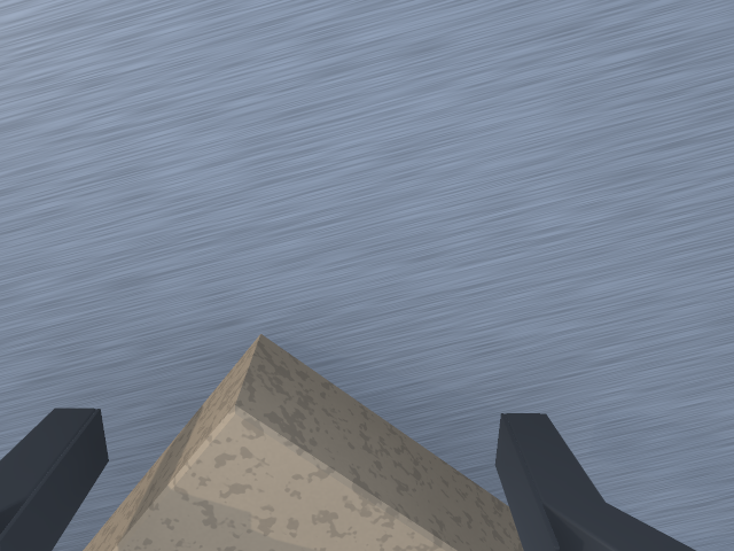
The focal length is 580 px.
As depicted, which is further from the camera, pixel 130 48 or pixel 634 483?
pixel 634 483

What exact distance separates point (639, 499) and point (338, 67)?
116mm

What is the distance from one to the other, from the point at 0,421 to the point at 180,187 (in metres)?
0.066

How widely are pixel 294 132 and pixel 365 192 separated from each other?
0.017 m

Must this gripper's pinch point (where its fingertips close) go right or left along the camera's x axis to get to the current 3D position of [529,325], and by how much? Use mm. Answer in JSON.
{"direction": "right", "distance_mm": 46}

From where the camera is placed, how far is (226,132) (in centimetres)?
10.5

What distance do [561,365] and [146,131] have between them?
94 millimetres

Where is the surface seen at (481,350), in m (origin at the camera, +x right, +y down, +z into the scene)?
(0.024, 0.016, 0.121)

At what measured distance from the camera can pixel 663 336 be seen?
121mm

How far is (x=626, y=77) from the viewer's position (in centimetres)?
10.4

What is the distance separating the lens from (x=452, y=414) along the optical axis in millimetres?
126

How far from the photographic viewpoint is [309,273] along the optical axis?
115 millimetres

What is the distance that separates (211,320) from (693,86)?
0.101 metres

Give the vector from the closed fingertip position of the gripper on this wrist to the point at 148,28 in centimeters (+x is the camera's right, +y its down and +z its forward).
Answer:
(-2.5, -7.3, -1.1)

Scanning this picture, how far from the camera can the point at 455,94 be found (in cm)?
10.4

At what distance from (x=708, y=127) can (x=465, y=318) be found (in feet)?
0.187

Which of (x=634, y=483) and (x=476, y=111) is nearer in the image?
(x=476, y=111)

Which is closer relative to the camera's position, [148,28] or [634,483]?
[148,28]

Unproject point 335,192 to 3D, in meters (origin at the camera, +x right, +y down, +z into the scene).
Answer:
(-0.006, -0.016, 0.109)

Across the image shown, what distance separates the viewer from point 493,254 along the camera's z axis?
114 mm

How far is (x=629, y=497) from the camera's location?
5.27 inches

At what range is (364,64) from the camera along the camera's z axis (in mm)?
102

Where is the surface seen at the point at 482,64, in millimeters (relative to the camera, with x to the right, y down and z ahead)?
(20, -37, 102)

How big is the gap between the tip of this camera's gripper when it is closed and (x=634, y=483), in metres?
0.079
